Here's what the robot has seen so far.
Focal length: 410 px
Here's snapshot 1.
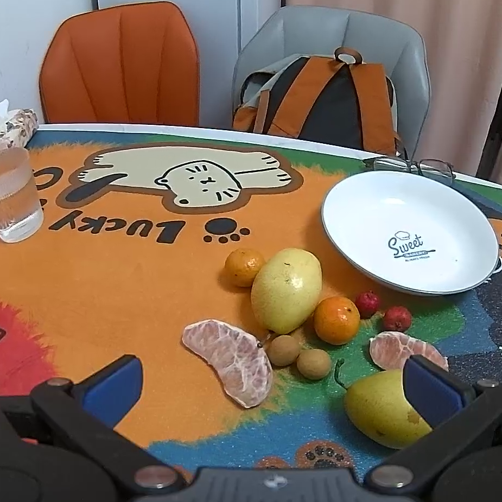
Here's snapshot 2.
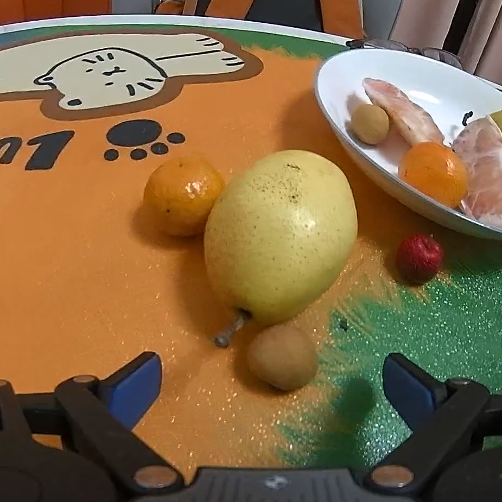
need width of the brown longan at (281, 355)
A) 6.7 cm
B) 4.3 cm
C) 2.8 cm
C)
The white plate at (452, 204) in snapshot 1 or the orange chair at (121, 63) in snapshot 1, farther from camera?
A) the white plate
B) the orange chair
B)
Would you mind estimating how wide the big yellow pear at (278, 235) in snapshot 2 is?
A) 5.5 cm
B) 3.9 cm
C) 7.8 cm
A)
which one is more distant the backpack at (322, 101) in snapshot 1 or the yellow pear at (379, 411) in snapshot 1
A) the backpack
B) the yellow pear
A)
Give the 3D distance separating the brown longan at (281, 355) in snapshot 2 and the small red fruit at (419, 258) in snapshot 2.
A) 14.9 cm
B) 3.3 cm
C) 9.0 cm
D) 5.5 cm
C)
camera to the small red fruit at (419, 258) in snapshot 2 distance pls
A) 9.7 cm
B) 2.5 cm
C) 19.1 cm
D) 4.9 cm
C)
